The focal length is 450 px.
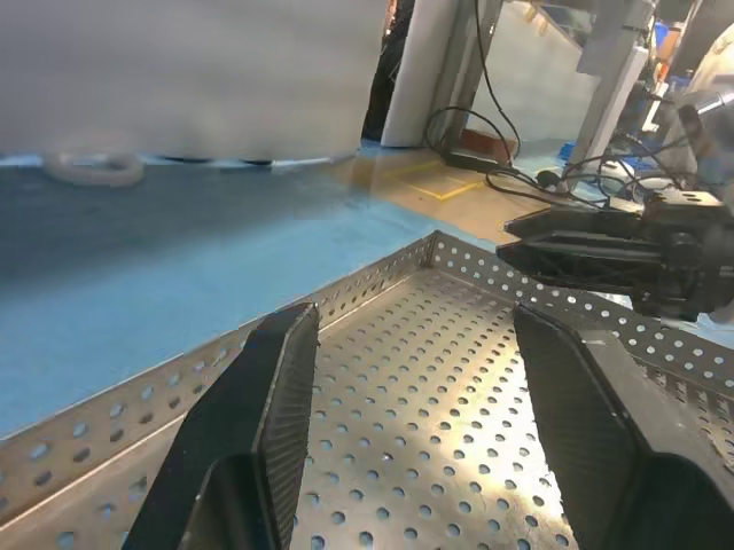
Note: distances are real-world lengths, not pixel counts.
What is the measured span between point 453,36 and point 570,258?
854 millimetres

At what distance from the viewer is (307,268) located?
396mm

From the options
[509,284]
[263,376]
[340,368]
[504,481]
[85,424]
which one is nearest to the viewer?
[263,376]

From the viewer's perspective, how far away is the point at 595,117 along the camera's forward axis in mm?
819

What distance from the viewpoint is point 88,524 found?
171 mm

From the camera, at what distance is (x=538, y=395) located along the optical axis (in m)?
0.091

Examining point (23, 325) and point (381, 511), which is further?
point (23, 325)

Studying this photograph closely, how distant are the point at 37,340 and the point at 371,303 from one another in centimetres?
22.1

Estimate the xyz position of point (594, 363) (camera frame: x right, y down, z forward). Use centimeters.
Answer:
(3.7, 1.4, 7.3)

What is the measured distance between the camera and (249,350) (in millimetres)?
80

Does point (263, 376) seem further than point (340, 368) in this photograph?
No

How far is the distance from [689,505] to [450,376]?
245 millimetres

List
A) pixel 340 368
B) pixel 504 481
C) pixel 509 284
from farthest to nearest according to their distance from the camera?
pixel 509 284, pixel 340 368, pixel 504 481

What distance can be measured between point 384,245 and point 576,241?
0.272 metres

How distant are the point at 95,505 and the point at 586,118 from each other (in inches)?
36.25

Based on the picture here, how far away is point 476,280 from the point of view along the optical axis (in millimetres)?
432

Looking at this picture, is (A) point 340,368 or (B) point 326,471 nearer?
(B) point 326,471

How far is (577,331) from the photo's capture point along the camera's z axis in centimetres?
8.1

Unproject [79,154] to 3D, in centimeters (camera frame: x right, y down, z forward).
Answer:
(-29.4, -12.7, 45.7)

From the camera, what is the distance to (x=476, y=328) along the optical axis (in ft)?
1.191

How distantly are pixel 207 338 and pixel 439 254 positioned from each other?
243 millimetres

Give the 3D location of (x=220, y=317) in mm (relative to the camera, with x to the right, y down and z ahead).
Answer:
(-99, 27, 305)

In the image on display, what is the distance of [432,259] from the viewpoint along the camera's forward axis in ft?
1.477
